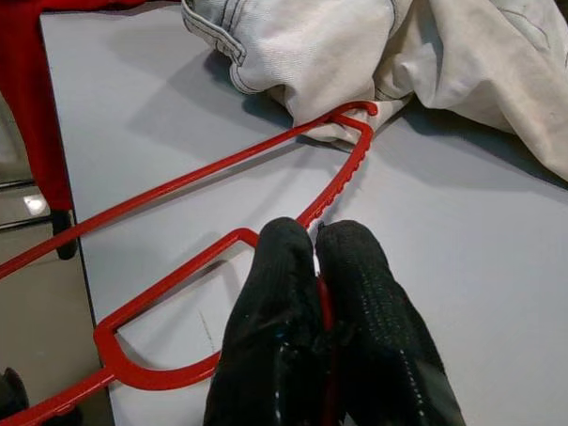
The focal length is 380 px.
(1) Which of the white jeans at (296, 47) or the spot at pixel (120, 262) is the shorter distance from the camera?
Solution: Of the two, the white jeans at (296, 47) and the spot at pixel (120, 262), the one nearest the camera is the spot at pixel (120, 262).
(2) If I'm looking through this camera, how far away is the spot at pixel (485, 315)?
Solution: In this image, the depth of the spot at pixel (485, 315) is roughly 0.210 m.
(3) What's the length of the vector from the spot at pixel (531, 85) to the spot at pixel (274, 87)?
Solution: distance from the spot at pixel (531, 85) to the spot at pixel (274, 87) is roughly 0.187 m
